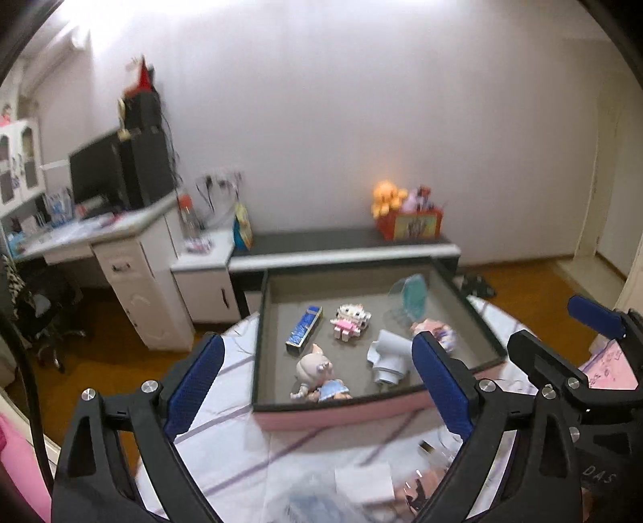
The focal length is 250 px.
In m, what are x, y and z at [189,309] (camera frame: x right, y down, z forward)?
(-0.653, 0.234, 1.151)

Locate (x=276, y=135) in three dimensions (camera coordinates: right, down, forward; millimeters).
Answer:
(-194, -642, 1106)

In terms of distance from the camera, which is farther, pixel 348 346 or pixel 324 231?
pixel 324 231

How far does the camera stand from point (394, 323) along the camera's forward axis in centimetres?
33.2

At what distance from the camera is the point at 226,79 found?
36.26 inches

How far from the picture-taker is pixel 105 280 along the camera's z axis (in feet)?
4.830

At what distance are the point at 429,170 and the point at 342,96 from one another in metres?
0.636

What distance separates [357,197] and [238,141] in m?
0.698

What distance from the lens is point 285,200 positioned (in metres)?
1.286

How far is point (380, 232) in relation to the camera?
51.96 inches

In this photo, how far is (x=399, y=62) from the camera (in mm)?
921

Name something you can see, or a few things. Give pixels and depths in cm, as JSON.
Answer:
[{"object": "blue box", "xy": [304, 331], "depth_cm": 30.9}, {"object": "shallow tray", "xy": [466, 298], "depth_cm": 28.9}]

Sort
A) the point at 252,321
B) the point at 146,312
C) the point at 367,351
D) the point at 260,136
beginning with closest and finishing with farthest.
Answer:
the point at 367,351
the point at 252,321
the point at 146,312
the point at 260,136

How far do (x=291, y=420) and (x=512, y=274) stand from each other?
7.043 ft

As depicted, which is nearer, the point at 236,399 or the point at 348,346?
the point at 236,399

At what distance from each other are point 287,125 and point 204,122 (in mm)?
438

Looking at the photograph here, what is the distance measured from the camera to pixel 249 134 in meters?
1.087

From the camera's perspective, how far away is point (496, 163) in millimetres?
1216
